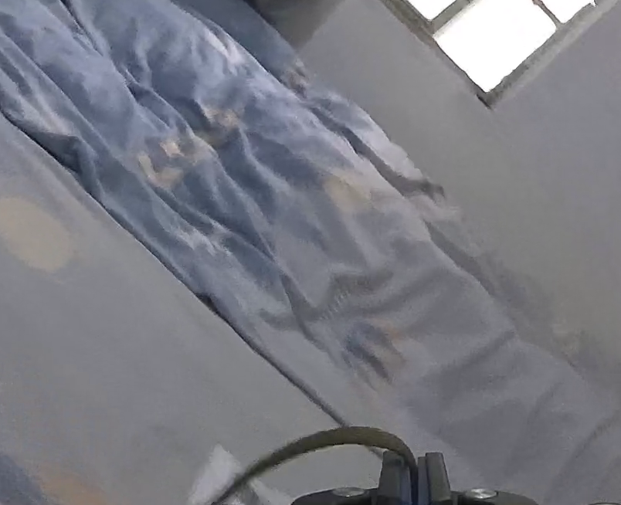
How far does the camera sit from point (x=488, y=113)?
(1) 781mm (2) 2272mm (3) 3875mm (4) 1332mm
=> 4
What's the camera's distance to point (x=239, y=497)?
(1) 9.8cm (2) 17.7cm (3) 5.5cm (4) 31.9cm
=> 4
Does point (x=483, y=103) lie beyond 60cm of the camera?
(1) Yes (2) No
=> 1
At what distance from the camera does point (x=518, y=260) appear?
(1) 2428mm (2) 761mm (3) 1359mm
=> 3
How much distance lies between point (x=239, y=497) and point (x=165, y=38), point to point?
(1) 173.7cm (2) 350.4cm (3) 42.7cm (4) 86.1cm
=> 4
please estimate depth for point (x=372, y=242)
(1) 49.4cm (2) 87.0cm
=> 2
